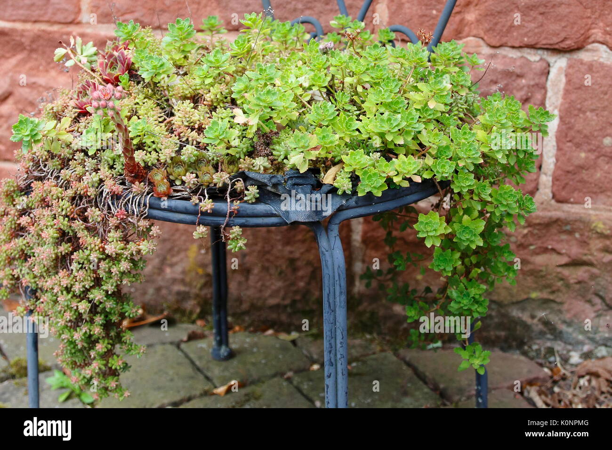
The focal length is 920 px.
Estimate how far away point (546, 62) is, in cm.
105.0
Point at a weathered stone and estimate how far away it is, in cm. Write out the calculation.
Position in the image: (245, 281)
Edges: (125, 288), (348, 257)
Apparent size = sqrt((348 - 125)**2 + (288 - 257)**2) = 225 px
True size ~ 29.4 cm
Depth = focal length * true size / apparent size = 920 * 29.4 / 225 = 120.2 cm
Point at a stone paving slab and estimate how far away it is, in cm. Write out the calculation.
Position in the image: (466, 378)
Edges: (398, 355), (548, 376)
Apparent size = sqrt((548 - 398)**2 + (376 - 355)**2) = 151 px
True size ~ 18.3 cm
Depth = focal length * true size / apparent size = 920 * 18.3 / 151 = 111.5 cm
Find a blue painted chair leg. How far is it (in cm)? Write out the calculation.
Position in the image: (340, 313)
Edges: (333, 220), (344, 407)
Apparent size = sqrt((344 - 333)**2 + (407 - 220)**2) = 187 px
True size ~ 16.6 cm
Depth = focal length * true size / apparent size = 920 * 16.6 / 187 = 81.7 cm
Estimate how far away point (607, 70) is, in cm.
103.1
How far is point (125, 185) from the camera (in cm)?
83.5
